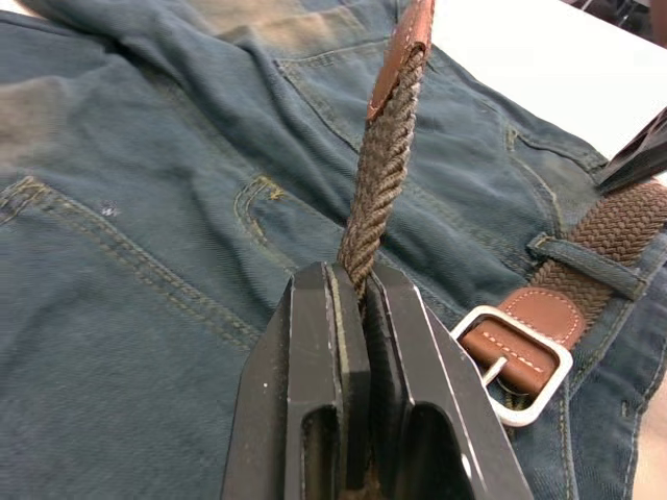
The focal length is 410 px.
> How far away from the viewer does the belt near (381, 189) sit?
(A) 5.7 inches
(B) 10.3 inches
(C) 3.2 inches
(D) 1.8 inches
C
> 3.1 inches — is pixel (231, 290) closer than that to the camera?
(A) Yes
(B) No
B
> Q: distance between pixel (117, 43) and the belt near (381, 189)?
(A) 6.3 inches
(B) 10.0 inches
B
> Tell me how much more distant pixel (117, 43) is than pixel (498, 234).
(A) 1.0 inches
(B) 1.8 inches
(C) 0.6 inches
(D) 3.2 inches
B
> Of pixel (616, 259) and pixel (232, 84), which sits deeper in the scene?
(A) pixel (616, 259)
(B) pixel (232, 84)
B
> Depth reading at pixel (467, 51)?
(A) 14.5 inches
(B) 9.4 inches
A
